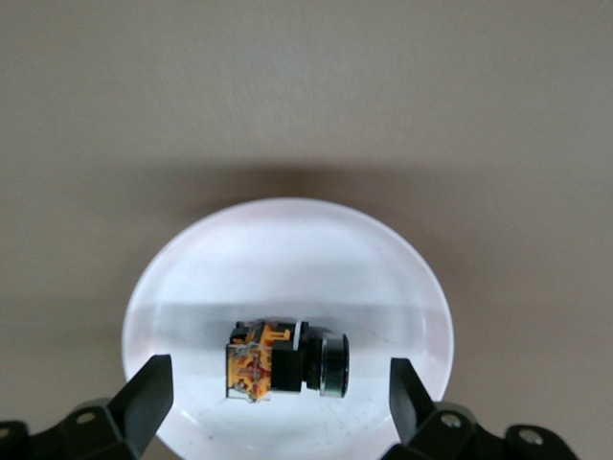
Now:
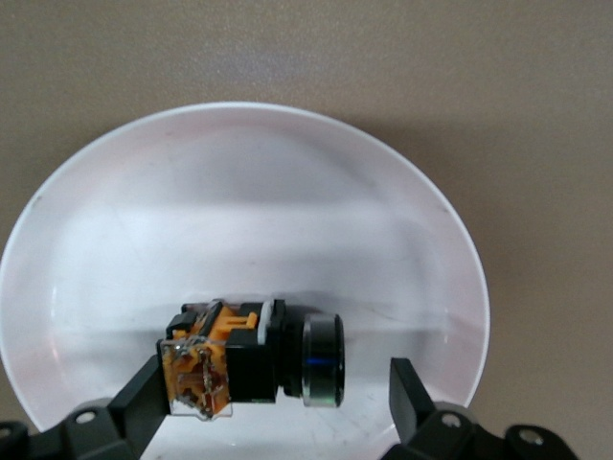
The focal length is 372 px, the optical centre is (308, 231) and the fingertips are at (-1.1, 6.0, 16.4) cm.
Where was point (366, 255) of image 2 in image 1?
[367, 293]
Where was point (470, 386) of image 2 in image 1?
[440, 389]
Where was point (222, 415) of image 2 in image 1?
[263, 399]
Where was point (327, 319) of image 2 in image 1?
[337, 337]
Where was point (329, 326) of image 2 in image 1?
[339, 342]
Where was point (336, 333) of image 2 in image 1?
[344, 346]
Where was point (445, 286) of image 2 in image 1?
[423, 318]
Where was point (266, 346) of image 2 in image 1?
[298, 352]
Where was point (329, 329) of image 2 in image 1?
[339, 344]
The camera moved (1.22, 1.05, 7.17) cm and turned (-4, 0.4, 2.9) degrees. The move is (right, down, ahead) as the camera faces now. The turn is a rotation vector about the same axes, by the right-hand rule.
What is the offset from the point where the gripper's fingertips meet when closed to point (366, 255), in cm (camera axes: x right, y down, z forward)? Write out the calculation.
Same point in image 1: (367, 293)
Lens distortion: small
Without the rotation = (367, 293) rotated by (4, -0.4, -2.9) degrees = (366, 264)
Shift in y = 264 − 255 = 9 px, too small to triangulate
Depth by eye ≈ 15.2 cm
Right of the camera = (x − centre x) × depth / focal length = (366 − 308) × 15.2 / 372 = 2.4 cm
Down from the camera = (y − centre y) × depth / focal length = (255 − 231) × 15.2 / 372 = 1.0 cm
Offset = (right, down, depth) − fingertips = (2.4, 1.0, 15.2) − (-1.1, 6.0, 16.4) = (3.5, -5.0, -1.2) cm
Would the fingertips close on that exact spot? no
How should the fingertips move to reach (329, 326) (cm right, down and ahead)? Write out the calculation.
Same point in image 1: (339, 342)
Lens distortion: small, but the shift is too small to rely on once the turn is undone
Depth by eye ≈ 14.6 cm
Right of the camera = (x − centre x) × depth / focal length = (329 − 308) × 14.6 / 372 = 0.8 cm
Down from the camera = (y − centre y) × depth / focal length = (326 − 231) × 14.6 / 372 = 3.7 cm
Offset = (right, down, depth) − fingertips = (0.8, 3.7, 14.6) − (-1.1, 6.0, 16.4) = (1.9, -2.3, -1.8) cm
Would the fingertips close on that exact spot? no
